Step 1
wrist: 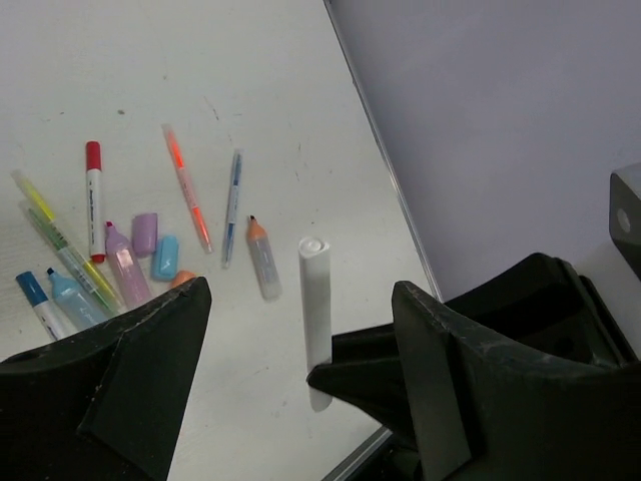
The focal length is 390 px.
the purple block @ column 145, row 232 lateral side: Left
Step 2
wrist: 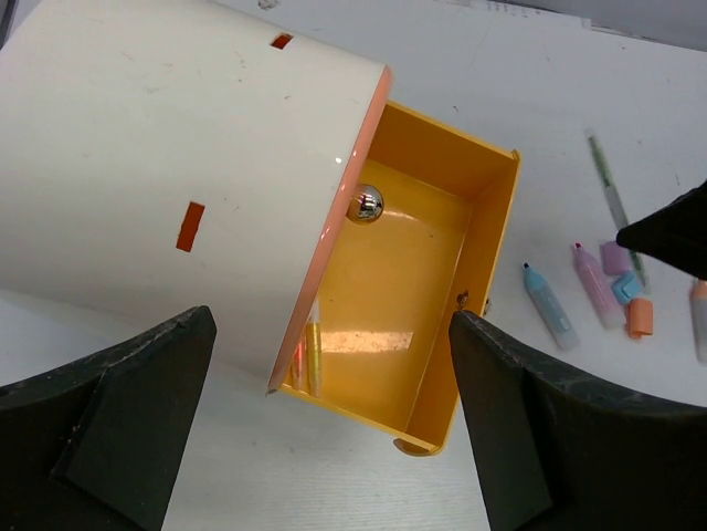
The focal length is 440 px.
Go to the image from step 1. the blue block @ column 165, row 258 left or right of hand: Left
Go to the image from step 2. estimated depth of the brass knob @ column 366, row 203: 0.240 metres
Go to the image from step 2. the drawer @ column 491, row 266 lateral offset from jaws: Right 0.107 metres
